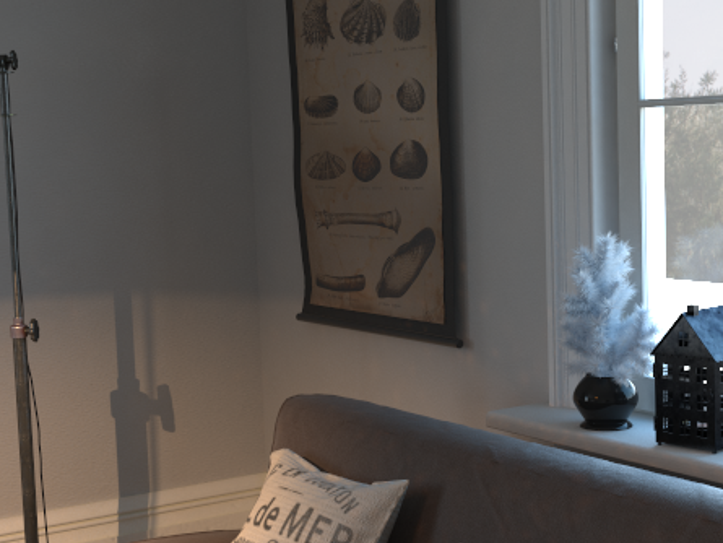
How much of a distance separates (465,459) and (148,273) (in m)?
1.86

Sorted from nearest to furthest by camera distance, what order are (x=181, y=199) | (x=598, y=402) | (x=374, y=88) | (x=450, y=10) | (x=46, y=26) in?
(x=598, y=402)
(x=450, y=10)
(x=374, y=88)
(x=46, y=26)
(x=181, y=199)

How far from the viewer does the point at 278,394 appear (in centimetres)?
449

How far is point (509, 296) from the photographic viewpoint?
349 centimetres

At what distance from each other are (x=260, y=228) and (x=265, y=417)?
0.60 meters

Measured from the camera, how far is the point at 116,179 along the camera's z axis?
4254mm

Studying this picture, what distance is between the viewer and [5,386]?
4.10 metres

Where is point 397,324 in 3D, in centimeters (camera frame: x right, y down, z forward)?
(9, 14, 384)

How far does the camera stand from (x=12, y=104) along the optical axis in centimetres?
407

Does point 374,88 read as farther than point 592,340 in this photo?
Yes

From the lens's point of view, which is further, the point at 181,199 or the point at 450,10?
the point at 181,199

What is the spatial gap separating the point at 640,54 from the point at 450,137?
0.65 m

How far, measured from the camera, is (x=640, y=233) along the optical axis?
316 cm

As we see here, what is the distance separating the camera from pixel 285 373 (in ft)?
14.6

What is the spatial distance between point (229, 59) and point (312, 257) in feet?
2.33

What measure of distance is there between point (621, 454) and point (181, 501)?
186cm

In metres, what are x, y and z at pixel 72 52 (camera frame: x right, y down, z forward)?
(-0.84, -0.63, 4.16)

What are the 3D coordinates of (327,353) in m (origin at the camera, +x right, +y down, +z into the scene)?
(-0.10, 0.24, 4.22)

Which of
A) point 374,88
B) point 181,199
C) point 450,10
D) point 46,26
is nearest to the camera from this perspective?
point 450,10

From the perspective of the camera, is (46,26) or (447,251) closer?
(447,251)

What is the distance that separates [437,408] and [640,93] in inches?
42.0

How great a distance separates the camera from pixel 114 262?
168 inches

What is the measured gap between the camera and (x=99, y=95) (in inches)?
166
